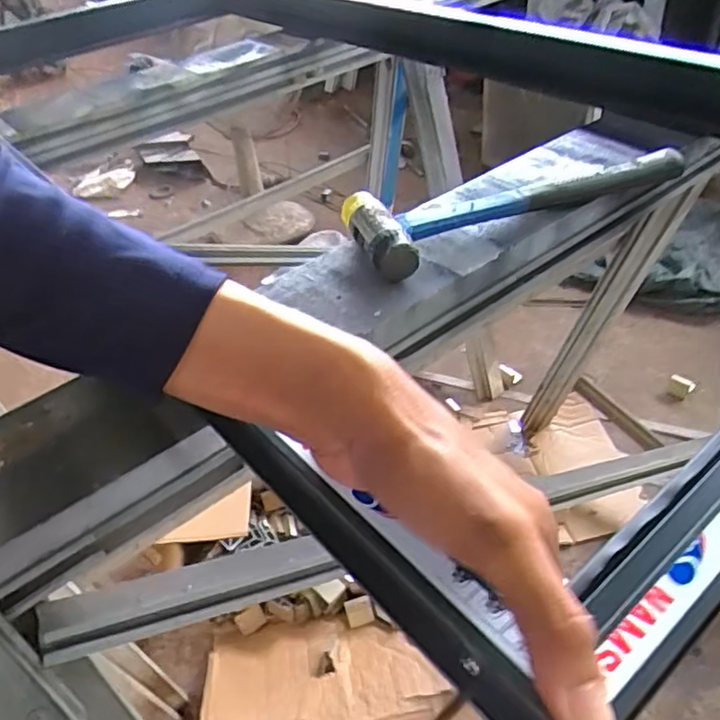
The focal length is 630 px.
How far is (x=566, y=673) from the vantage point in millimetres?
186

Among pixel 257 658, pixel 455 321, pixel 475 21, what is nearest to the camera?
pixel 455 321

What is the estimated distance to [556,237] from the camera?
0.525 m

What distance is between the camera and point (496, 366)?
58.63 inches

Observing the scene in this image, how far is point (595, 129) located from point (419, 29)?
1.157 feet

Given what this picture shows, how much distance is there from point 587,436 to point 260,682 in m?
0.812

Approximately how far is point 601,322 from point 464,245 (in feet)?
2.164

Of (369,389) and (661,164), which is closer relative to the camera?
(369,389)

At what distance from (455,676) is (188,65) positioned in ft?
3.006

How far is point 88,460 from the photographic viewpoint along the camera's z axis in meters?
0.357

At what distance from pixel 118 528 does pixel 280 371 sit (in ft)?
0.689

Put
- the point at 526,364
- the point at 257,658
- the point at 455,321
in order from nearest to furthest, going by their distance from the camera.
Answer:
the point at 455,321 → the point at 257,658 → the point at 526,364

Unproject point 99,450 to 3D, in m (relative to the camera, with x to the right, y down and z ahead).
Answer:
(-0.149, 0.052, 0.360)

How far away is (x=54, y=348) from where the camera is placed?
0.821ft

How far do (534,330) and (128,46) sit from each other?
1062 millimetres

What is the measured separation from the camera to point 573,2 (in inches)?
75.06

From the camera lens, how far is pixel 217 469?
0.411m

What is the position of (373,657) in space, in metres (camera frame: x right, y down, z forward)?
(0.022, 0.472, 0.996)

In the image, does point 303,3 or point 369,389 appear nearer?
point 369,389

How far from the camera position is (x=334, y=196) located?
2.369m

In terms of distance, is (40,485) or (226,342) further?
(40,485)

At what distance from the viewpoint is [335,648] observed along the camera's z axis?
1.015 meters

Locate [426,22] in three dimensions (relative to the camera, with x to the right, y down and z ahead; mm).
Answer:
(88, -447, 833)
